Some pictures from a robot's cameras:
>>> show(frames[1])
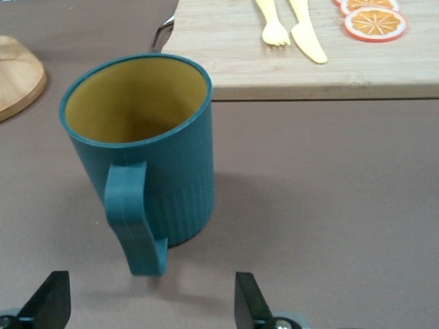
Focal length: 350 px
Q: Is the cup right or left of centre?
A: Left.
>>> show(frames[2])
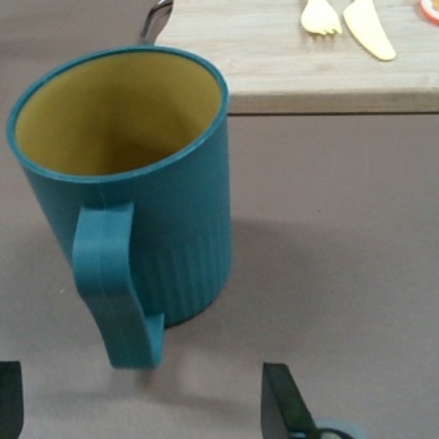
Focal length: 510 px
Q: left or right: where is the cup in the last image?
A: Left.
